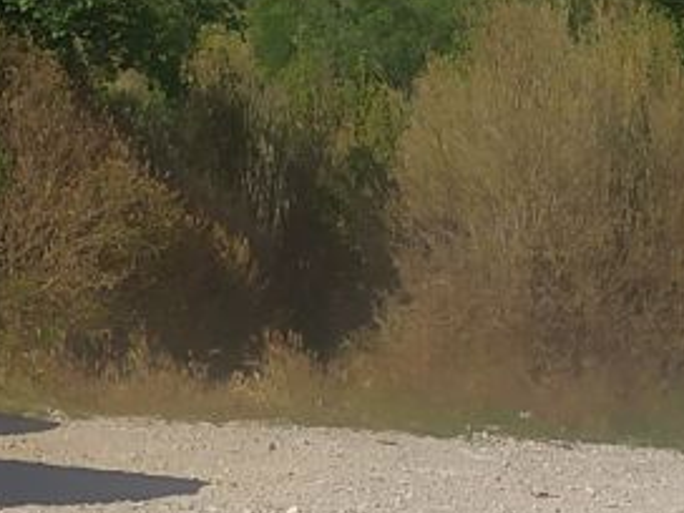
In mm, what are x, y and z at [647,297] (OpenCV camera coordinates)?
(1668, 228, 20247)

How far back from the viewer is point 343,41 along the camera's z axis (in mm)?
40504

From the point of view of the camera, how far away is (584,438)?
19115mm

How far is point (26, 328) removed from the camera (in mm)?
19804

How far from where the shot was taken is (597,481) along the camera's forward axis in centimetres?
1576

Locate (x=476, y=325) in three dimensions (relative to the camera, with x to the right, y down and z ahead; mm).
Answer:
(738, 385, 20397)

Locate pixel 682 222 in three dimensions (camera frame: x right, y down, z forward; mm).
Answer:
(1876, -189, 20421)

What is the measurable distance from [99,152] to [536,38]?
101 inches

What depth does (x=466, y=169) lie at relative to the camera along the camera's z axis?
20652 mm

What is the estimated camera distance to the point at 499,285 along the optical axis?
20.3m

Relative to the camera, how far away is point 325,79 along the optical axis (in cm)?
2401

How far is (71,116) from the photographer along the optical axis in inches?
809

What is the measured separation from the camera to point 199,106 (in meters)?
22.2
